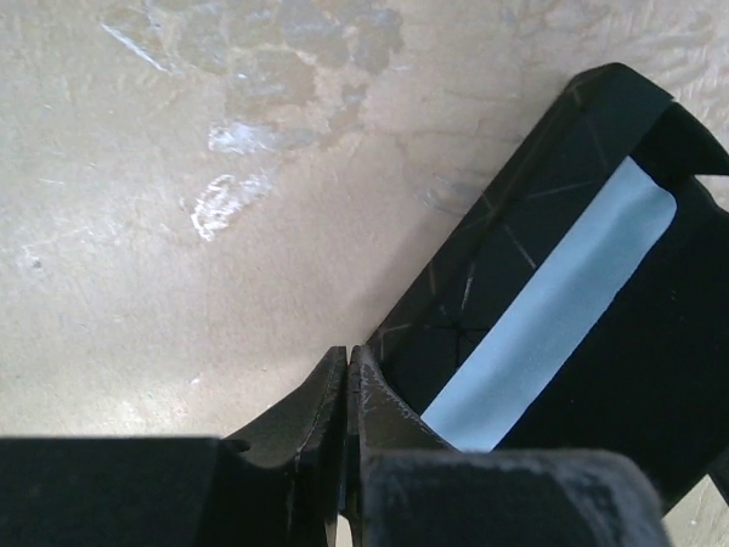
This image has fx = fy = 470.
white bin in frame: no
distance camera to the spot at pixel (514, 101): 156 millimeters
case (x, y): (467, 297)
estimated depth of the spot at pixel (365, 45): 146 millimeters
